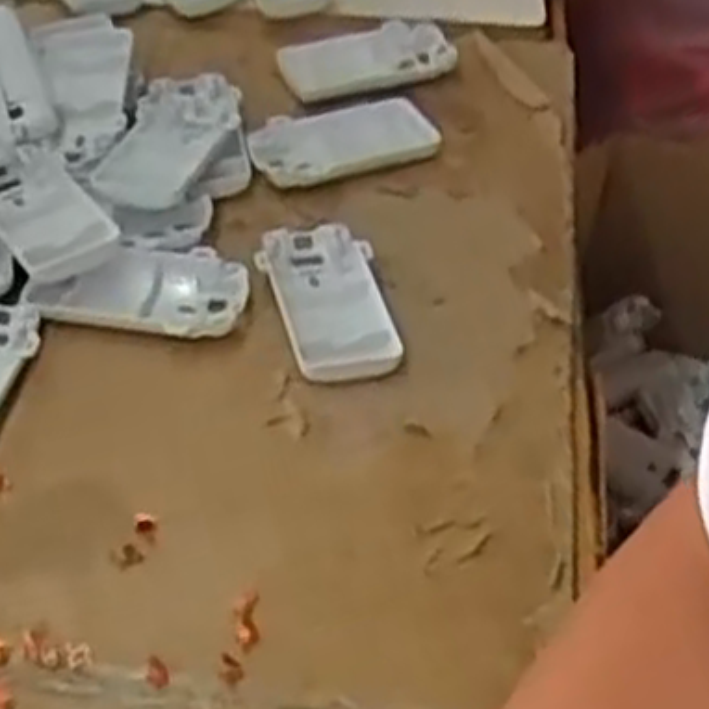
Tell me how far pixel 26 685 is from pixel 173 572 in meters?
0.066

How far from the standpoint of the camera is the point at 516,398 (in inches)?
22.84

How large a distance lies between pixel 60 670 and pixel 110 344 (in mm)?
156

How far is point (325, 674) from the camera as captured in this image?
19.07 inches

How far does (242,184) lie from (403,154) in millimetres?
83

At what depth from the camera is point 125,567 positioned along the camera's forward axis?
511mm

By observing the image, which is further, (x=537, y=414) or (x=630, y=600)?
(x=537, y=414)

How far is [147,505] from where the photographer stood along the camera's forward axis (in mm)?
528

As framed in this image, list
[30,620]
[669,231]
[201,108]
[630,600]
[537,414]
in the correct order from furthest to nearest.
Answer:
[669,231]
[201,108]
[537,414]
[30,620]
[630,600]

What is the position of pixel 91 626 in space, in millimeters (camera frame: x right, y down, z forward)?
(-92, 95, 490)

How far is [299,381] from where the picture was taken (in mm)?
577

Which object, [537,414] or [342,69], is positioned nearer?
[537,414]

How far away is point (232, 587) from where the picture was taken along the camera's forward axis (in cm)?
50.6

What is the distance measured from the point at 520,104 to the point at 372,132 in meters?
0.086

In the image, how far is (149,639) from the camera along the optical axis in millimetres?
489

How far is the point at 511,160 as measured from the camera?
70.0 centimetres

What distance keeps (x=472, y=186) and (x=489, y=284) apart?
2.79 inches

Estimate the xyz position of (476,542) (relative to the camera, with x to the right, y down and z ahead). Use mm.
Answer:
(45, 70, 523)

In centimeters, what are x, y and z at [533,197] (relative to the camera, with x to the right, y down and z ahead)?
(8.7, -7.6, 67.4)

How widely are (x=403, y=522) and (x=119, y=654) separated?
117 millimetres

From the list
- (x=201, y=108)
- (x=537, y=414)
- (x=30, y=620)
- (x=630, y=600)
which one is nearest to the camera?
(x=630, y=600)

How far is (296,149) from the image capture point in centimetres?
68.0
